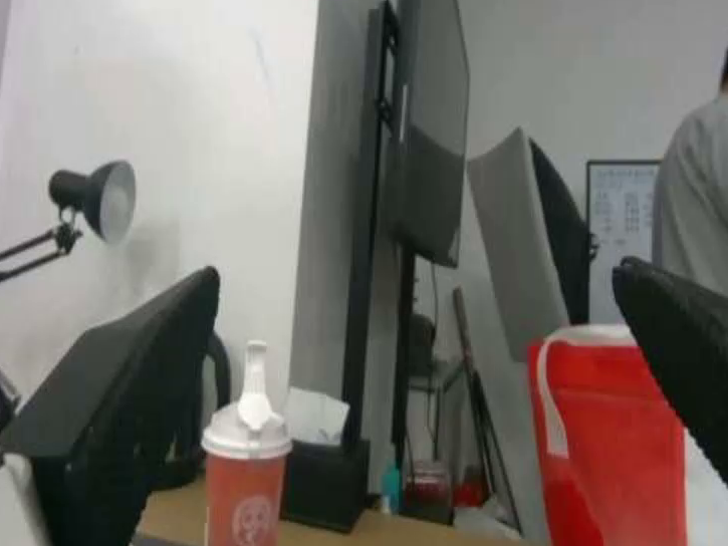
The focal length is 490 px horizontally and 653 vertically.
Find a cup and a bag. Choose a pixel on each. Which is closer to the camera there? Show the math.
Cup: pixel (244, 488), depth ~ 45.5 cm
Bag: pixel (616, 457), depth ~ 32.6 cm
Compare the depths: 32.6 < 45.5
Closer to the camera: bag
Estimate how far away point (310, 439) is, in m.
0.88
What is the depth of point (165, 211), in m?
1.09
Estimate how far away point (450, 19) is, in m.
1.32
